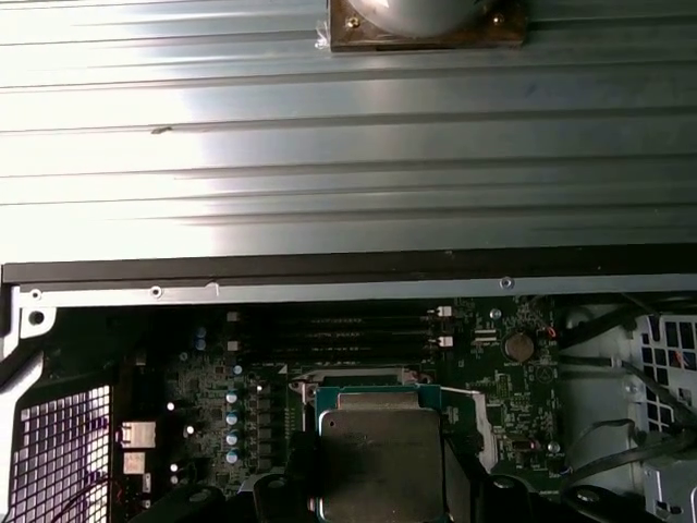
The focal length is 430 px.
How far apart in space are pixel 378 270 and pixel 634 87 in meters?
0.33

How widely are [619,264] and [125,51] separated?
0.40 metres

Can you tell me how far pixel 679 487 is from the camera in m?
0.22

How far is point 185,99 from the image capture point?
0.36 metres

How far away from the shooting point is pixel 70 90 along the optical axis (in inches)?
14.38

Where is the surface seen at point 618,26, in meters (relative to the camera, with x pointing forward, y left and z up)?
(0.357, -0.226, 0.202)

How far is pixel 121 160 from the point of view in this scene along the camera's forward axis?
1.169ft

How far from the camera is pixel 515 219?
1.124ft

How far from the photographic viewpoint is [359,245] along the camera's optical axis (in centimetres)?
34.5

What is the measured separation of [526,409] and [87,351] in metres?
0.28

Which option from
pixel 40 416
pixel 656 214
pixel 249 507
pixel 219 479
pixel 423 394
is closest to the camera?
pixel 249 507

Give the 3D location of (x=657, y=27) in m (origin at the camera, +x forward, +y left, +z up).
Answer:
(0.356, -0.258, 0.200)

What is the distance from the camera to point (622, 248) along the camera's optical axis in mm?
167

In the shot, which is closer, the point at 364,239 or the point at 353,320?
the point at 353,320

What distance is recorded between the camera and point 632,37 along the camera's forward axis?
0.35m

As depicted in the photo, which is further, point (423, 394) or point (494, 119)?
point (494, 119)

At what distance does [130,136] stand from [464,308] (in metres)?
0.30

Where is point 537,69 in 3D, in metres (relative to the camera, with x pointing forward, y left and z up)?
(0.353, -0.156, 0.164)

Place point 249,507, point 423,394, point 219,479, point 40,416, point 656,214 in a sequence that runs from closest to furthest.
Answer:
1. point 249,507
2. point 423,394
3. point 40,416
4. point 219,479
5. point 656,214

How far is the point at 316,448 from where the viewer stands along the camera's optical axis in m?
0.14

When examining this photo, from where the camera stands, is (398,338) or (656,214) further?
(656,214)

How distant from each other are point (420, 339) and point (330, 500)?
0.613 feet

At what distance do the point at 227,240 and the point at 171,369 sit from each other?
0.11 metres
